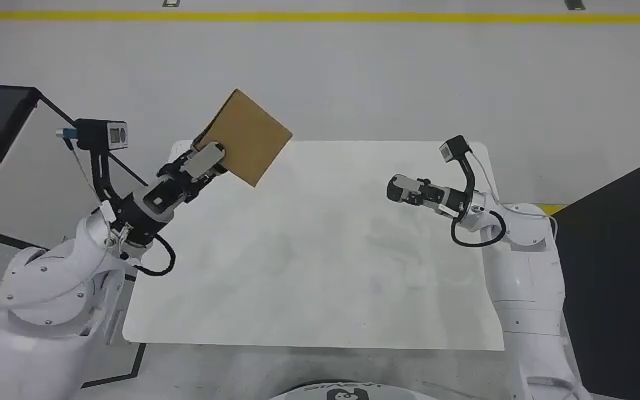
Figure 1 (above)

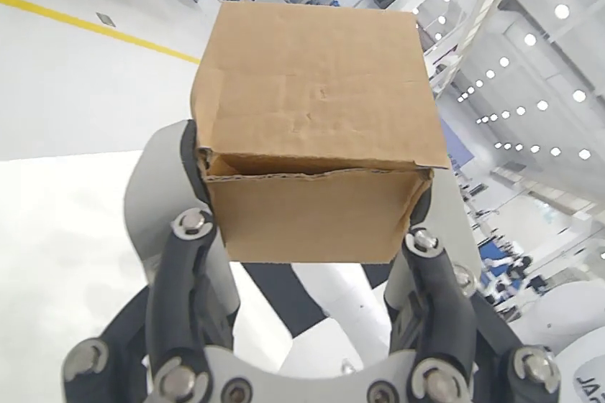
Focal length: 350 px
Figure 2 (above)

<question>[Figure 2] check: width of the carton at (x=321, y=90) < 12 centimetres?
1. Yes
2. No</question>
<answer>1</answer>
